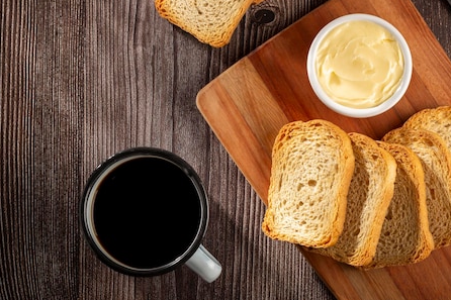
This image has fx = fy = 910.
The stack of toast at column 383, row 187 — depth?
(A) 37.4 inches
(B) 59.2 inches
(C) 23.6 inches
C
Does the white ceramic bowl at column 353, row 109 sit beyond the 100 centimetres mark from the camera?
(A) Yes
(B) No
B
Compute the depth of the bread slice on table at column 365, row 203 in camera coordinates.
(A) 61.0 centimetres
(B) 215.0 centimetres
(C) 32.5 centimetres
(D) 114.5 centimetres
A
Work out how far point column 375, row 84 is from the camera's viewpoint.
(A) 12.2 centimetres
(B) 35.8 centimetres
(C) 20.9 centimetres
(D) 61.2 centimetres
D
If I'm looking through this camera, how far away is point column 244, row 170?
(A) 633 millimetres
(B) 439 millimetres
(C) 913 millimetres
A
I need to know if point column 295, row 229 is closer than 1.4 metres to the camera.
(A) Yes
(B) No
A
